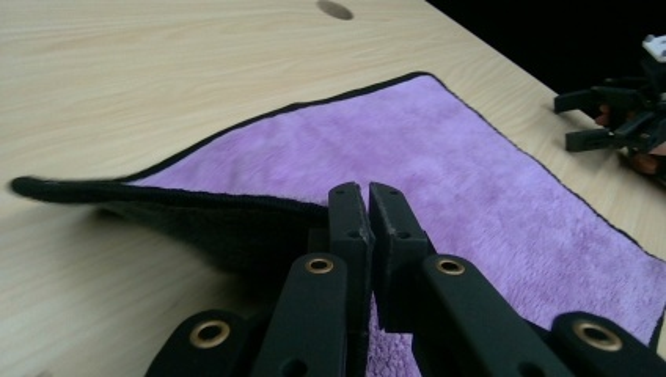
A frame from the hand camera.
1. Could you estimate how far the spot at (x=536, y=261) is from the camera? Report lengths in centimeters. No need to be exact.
25 centimeters.
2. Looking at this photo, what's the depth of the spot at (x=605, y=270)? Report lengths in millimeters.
270 millimeters.
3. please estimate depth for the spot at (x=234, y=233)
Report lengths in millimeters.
161 millimeters.
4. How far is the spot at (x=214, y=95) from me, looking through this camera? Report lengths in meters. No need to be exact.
0.26 meters.
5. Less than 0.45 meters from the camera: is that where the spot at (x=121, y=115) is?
Yes.
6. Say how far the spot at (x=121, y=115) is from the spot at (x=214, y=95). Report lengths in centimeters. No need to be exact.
7 centimeters.
